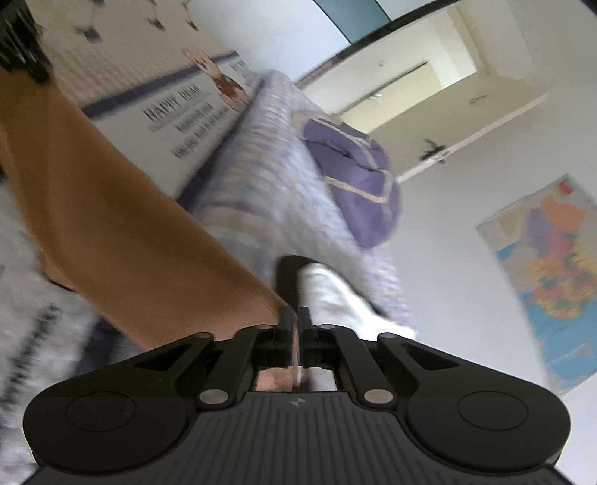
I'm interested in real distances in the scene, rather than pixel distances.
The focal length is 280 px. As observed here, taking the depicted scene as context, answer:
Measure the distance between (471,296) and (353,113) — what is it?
2830 millimetres

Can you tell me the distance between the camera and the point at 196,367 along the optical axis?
0.071 meters

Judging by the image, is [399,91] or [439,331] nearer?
[439,331]

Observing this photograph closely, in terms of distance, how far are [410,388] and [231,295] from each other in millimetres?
113

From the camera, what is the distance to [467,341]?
103.1 cm

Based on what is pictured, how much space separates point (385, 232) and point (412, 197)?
1.153 metres

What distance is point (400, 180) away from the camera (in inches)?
64.90

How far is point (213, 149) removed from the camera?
0.446 meters

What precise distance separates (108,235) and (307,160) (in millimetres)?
454

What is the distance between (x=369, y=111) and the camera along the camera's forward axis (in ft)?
10.061

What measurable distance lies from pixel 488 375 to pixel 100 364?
0.746 ft

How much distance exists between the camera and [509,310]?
37.55 inches

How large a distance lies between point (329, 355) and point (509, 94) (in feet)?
7.586

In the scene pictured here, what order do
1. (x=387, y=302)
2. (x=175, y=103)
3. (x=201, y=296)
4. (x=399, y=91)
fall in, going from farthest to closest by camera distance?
1. (x=399, y=91)
2. (x=387, y=302)
3. (x=175, y=103)
4. (x=201, y=296)

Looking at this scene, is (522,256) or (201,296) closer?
(201,296)

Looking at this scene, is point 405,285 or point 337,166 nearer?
point 337,166

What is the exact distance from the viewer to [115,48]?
322 millimetres

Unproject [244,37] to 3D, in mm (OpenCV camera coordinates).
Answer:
(-307, -1217, 1223)

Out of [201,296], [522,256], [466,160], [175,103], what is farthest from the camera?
[466,160]

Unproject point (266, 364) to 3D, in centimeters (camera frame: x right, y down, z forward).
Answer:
(-1.1, 3.9, 9.1)

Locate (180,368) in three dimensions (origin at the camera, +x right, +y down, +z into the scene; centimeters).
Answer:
(-3.1, 3.1, 6.5)

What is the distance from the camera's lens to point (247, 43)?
125.2 cm

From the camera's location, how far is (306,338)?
9.7cm
